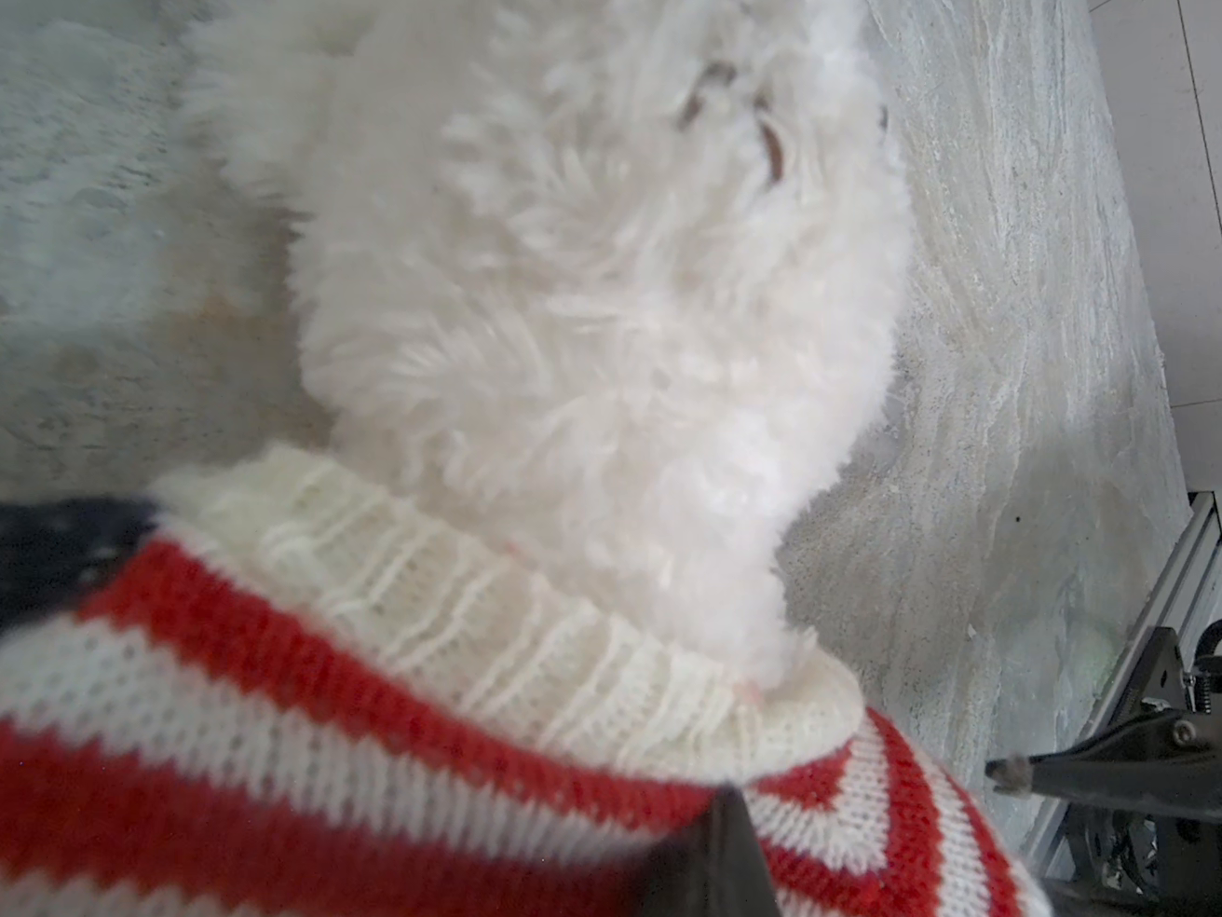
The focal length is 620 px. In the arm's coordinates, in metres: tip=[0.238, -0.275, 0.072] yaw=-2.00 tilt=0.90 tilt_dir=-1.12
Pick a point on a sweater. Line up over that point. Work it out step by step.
Sweater: pixel (327, 755)
Spot straight below the gripper: (513, 739)
Offset right in the picture ≈ -0.049 m
Offset up in the picture ≈ 0.016 m (as if seen from straight overhead; perspective puts the point's pixel below the landing spot)
Picture right, in the arm's axes = (cos(yaw), sin(yaw)) = (cos(-2.00), sin(-2.00)) = (-0.416, -0.909)
Picture up, in the arm's axes = (-sin(yaw), cos(yaw)) = (0.909, -0.416)
Move = offset right × picture right + offset up × picture up = -0.049 × (-0.416, -0.909) + 0.016 × (0.909, -0.416) = (0.035, 0.038) m
Goal = tip + move = (0.238, -0.275) + (0.035, 0.038) = (0.273, -0.237) m
Distance to move = √(0.035² + 0.038²) = 0.052 m
Lined up before the move (within 0.02 m)? 0.052 ≥ 0.02, so no
